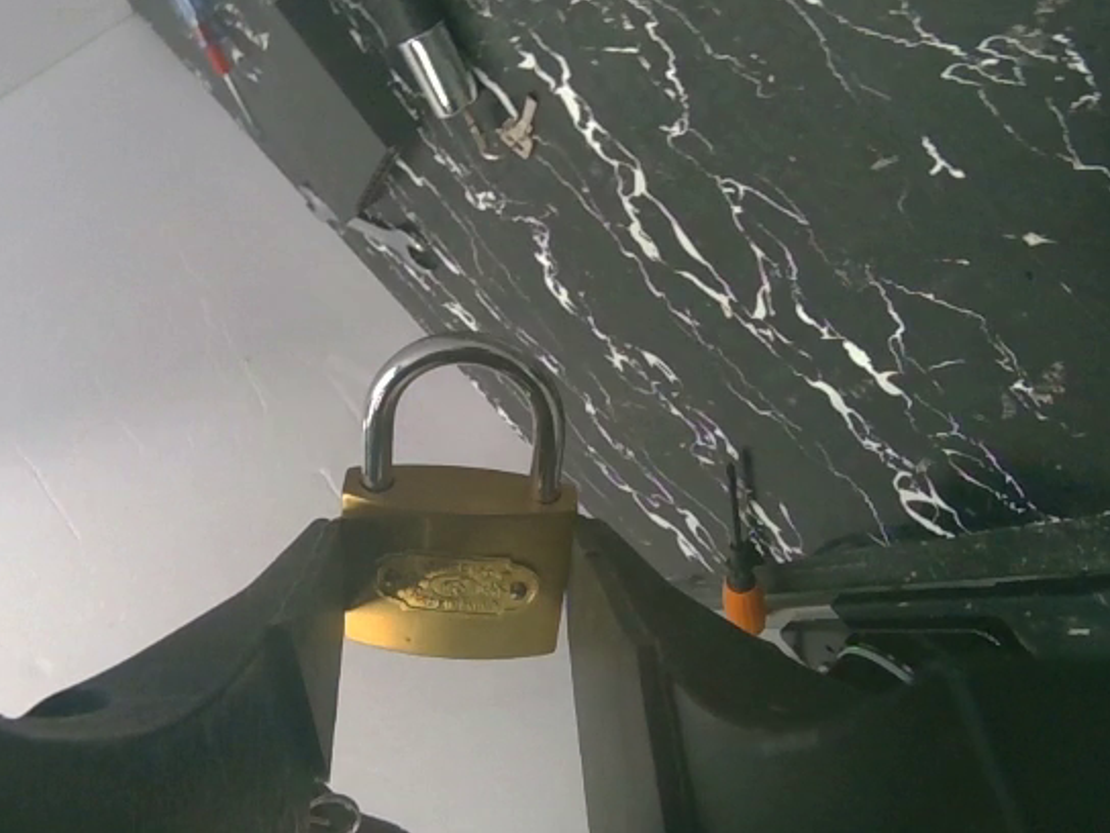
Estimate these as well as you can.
[INFO] the brass padlock breadth (cm): 3.7
[INFO] camera depth of the silver shackle (cm): 12.9
